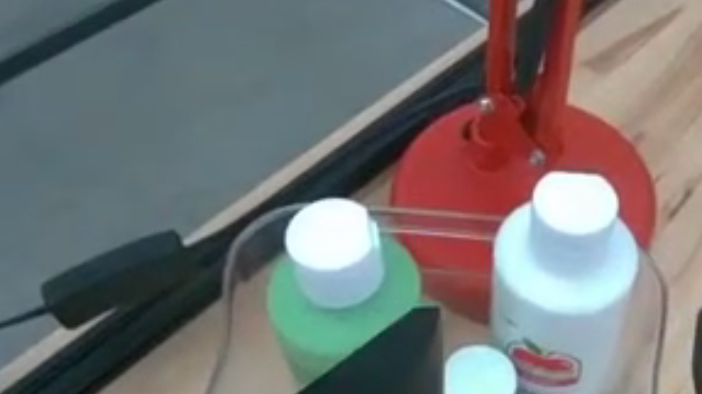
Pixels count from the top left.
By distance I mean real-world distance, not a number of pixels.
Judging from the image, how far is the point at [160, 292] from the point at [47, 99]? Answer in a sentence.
Measured point to point, the point at [160, 292] and the point at [47, 99] are 62.2 inches apart.
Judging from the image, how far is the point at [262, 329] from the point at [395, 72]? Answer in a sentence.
Measured point to point, the point at [262, 329] and the point at [395, 72] are 57.4 inches apart.
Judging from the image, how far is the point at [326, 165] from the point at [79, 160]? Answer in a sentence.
Measured point to point, the point at [326, 165] and the point at [79, 160] are 54.6 inches apart.
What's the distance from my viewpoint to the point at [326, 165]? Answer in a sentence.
The distance between the camera and the point at [326, 165] comes out to 18.3 inches.
